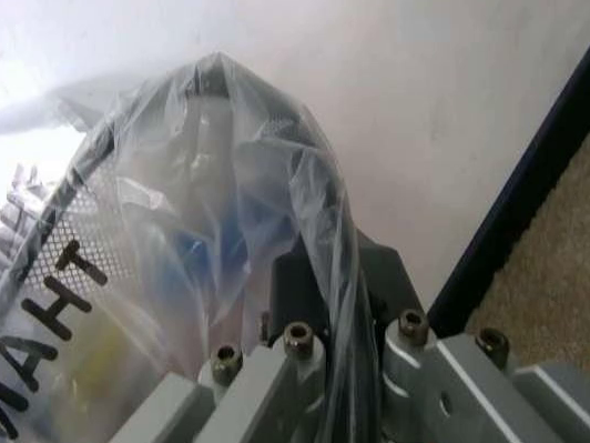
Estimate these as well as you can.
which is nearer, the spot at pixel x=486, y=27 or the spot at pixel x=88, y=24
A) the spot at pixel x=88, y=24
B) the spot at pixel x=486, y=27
A
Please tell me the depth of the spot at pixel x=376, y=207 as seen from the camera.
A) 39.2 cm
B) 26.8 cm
A
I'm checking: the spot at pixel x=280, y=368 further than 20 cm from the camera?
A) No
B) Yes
A
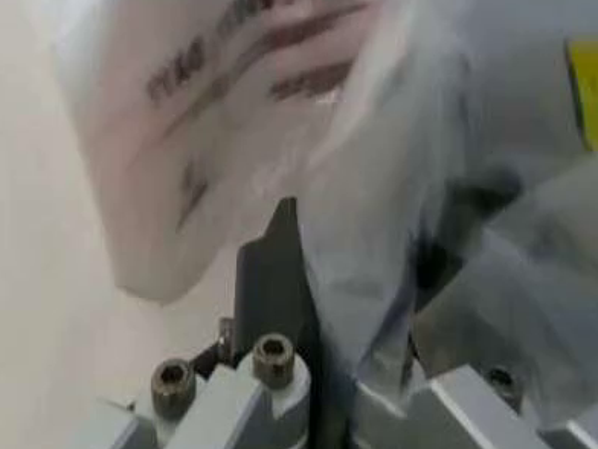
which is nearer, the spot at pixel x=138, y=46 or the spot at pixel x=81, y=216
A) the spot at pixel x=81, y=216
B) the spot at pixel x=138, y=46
B
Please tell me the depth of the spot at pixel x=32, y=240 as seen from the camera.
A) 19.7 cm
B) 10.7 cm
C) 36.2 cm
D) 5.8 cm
C
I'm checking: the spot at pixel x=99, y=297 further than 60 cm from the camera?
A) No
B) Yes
A
